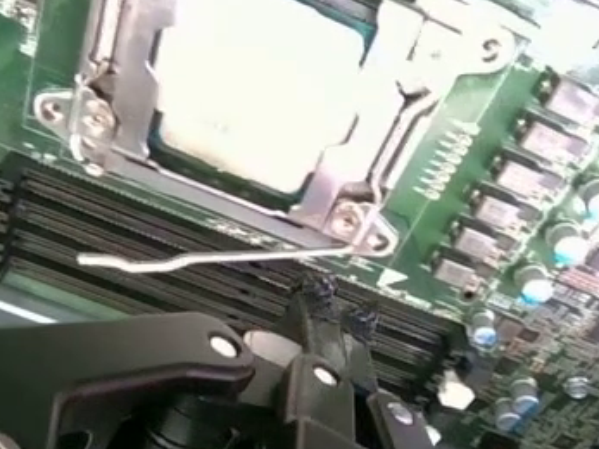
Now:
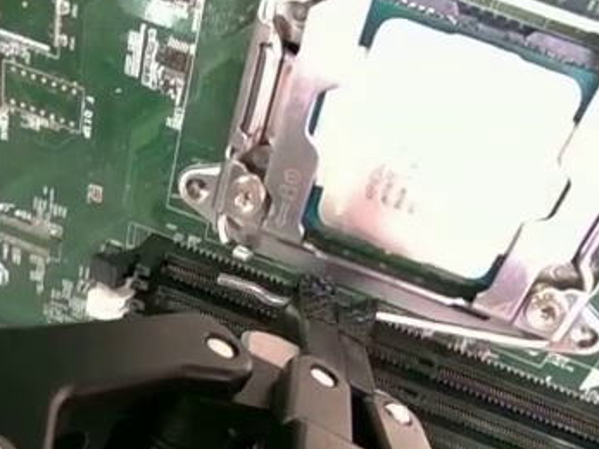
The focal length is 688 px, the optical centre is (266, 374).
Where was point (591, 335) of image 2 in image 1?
[383, 241]
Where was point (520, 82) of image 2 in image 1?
[317, 31]
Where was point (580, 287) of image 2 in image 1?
[372, 200]
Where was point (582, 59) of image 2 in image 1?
[364, 15]
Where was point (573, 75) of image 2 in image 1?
[358, 28]
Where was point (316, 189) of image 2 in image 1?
[158, 113]
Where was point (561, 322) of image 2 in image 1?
[359, 229]
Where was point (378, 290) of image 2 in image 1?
[214, 204]
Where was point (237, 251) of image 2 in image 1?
[90, 168]
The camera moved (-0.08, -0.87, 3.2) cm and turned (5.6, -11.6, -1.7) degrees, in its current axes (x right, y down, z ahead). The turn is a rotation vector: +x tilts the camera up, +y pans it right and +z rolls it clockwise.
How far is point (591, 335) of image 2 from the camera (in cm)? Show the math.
In image 1: (383, 241)
Lens distortion: small
Corrected for the turn = (383, 241) rotated by (-5.6, 11.6, 1.7) degrees = (534, 310)
Disparity in x = 534 - 591 = -57 px
Pixels from centre = 534 - 266 = 268 px
Depth = (focal length · move right - pixels from centre · move ahead) / disparity = (688 · (-0.08) - 268 · 3.2) / (-57) = (-55.04 - 857.6) / (-57) = -912.64 / (-57) = 16.0 cm
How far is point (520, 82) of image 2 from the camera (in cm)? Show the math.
In image 1: (317, 31)
Lens distortion: small
Corrected for the turn = (317, 31) rotated by (-5.6, 11.6, 1.7) degrees = (465, 104)
Disparity in x = 465 - 520 = -55 px
Pixels from centre = 465 - 266 = 199 px
Depth = (focal length · move right - pixels from centre · move ahead) / disparity = (688 · (-0.08) - 199 · 3.2) / (-55) = (-55.04 - 636.8) / (-55) = -691.84 / (-55) = 12.6 cm
